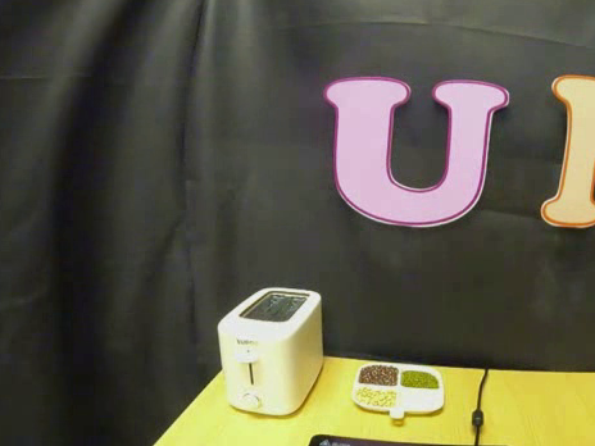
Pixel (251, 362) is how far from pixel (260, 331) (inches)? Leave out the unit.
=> 2.0
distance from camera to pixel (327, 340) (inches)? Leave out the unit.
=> 29.8
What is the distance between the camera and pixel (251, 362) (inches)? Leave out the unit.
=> 21.3
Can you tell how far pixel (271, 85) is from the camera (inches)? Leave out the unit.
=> 28.8
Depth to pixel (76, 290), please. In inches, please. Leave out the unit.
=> 25.5
